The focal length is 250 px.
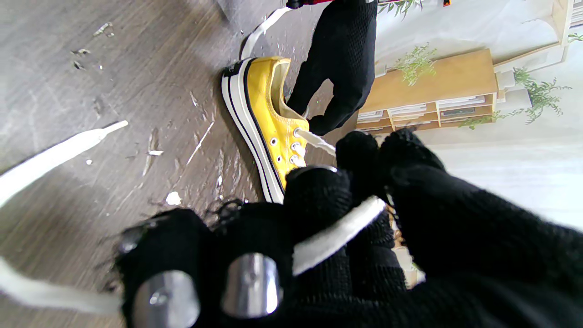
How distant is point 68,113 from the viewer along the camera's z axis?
14.8 centimetres

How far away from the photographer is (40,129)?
0.445ft

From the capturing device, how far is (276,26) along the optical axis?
38.3 centimetres

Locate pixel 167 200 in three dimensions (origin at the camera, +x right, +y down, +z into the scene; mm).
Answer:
(-103, 28, 210)

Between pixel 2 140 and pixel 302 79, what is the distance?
22.2 centimetres

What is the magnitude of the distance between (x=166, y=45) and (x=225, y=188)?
15.0 centimetres

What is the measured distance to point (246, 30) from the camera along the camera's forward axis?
328mm

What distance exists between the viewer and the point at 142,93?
0.193 m

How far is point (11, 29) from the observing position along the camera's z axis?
0.410 ft

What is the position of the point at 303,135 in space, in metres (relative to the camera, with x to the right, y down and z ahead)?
(0.016, -0.037, 0.283)

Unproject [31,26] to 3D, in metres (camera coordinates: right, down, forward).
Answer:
(-0.141, -0.078, 0.133)

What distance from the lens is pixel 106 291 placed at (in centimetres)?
16.4

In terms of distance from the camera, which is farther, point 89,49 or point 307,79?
point 307,79

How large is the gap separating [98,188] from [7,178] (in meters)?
0.044

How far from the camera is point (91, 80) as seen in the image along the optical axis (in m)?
0.160

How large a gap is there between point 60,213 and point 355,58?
0.251m

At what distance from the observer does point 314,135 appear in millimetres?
286

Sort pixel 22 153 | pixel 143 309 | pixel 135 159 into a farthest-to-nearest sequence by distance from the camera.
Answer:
pixel 135 159, pixel 22 153, pixel 143 309

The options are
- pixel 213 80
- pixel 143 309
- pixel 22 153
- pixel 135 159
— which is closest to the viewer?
pixel 143 309

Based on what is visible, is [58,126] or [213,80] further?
[213,80]

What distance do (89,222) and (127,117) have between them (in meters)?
0.076

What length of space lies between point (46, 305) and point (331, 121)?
0.265 m

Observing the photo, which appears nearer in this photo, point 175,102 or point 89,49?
point 89,49
